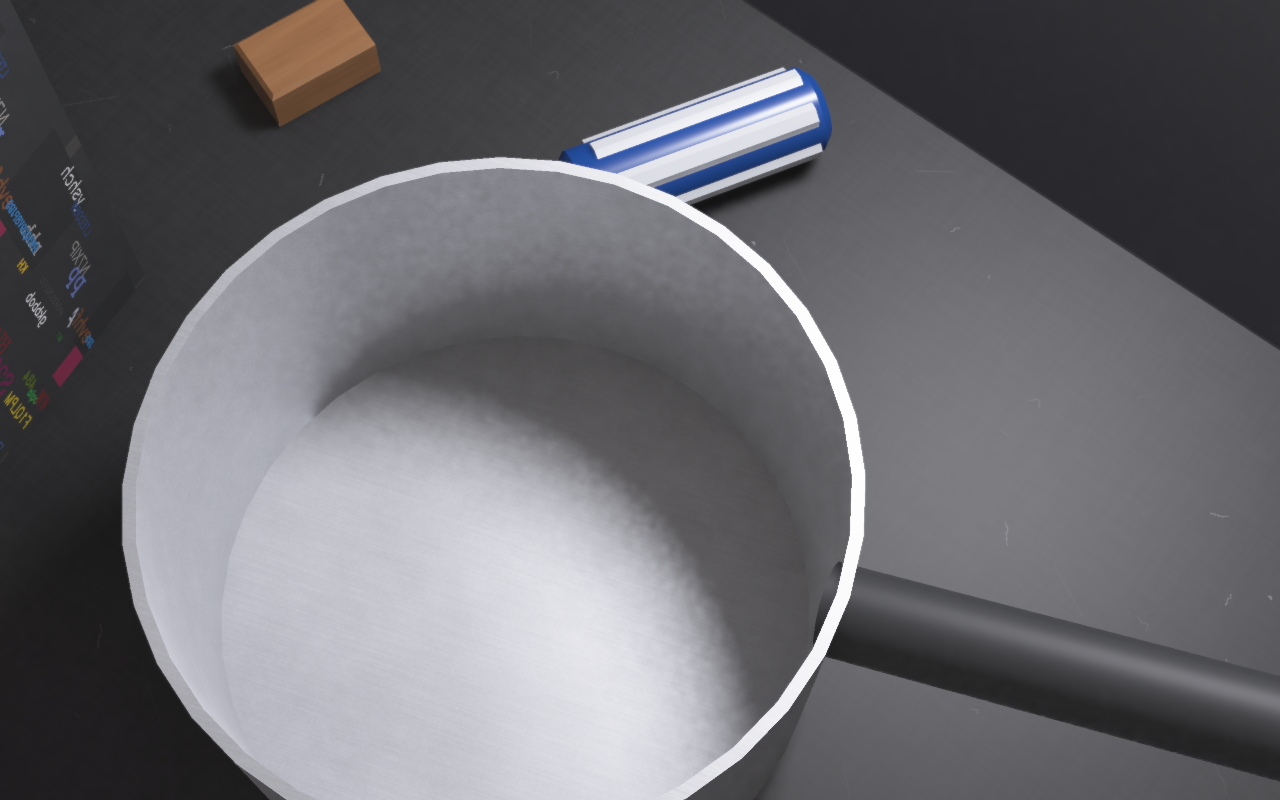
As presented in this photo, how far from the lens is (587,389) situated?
1.874ft

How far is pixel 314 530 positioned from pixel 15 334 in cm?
9.5

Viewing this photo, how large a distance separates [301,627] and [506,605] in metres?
0.055

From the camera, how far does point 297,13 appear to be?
60.6 cm

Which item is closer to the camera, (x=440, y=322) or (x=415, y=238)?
(x=415, y=238)

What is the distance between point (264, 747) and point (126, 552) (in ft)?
0.313

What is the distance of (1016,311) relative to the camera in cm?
58.6

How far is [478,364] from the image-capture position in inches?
22.60

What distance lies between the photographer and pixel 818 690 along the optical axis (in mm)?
541

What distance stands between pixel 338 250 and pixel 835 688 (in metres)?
0.175

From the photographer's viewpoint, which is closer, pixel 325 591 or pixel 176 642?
pixel 176 642

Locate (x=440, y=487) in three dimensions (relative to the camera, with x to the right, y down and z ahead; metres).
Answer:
(-0.055, 0.024, 0.559)

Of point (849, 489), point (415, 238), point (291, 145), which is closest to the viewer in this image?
point (849, 489)

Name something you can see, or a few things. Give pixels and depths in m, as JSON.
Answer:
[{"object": "block", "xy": [307, 58], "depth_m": 0.600}]

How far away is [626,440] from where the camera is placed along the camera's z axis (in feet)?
1.853

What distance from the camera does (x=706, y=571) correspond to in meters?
0.550

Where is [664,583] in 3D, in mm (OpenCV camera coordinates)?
(7, 50, 548)

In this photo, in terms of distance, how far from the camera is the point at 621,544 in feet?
1.813
